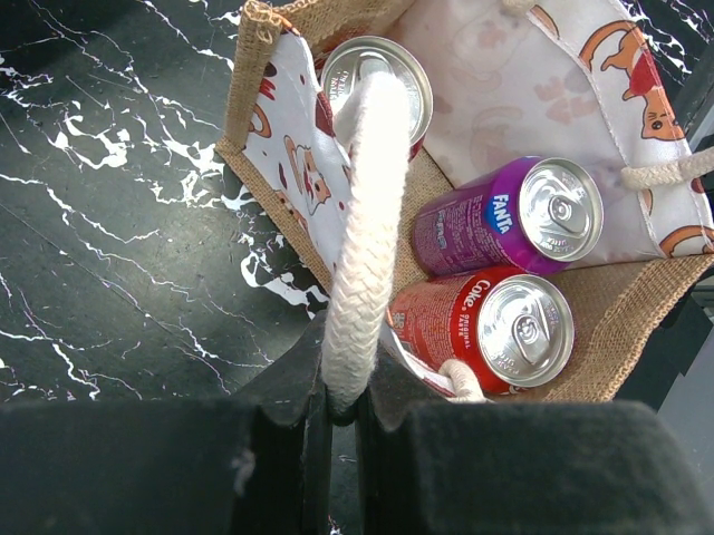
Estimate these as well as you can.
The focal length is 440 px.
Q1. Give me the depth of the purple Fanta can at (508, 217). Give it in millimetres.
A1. 218 millimetres

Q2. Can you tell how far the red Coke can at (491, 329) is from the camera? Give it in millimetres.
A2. 204 millimetres

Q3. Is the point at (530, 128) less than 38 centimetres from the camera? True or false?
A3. True

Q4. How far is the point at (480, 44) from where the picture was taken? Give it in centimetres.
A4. 23.2 centimetres

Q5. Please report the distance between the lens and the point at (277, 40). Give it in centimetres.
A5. 14.4 centimetres

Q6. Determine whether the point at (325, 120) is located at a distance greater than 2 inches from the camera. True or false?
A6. True

